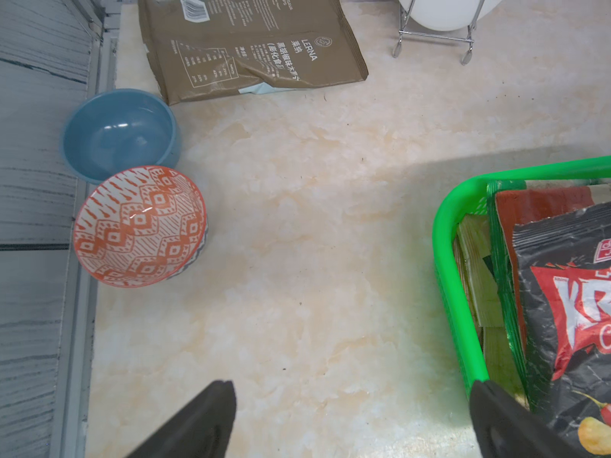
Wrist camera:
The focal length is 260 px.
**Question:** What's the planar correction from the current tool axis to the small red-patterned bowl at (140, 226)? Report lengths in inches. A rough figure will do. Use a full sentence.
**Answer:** Aligning the claw with the small red-patterned bowl at (140, 226) in the end effector's frame takes 9 in left and 1 in down.

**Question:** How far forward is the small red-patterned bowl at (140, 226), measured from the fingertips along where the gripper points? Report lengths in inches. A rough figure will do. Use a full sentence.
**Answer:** Only counting the approach direction, the small red-patterned bowl at (140, 226) is forward of the fingertip plane by 7 in.

